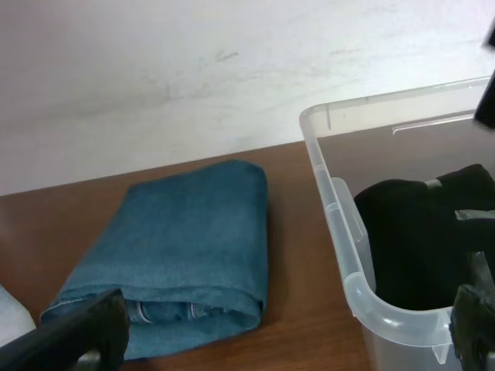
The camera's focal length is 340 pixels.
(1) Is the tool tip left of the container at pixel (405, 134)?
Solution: yes
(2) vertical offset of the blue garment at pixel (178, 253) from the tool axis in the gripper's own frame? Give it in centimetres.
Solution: down 12.4 centimetres
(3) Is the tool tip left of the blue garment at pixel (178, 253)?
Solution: no
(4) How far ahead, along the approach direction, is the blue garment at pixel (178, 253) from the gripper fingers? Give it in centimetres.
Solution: ~18.6 centimetres
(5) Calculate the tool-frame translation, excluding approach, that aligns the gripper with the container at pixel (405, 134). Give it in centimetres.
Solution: right 12.5 centimetres / down 3.9 centimetres
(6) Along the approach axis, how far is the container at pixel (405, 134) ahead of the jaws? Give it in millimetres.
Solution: ~286 millimetres
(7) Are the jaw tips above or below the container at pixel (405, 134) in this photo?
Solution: below
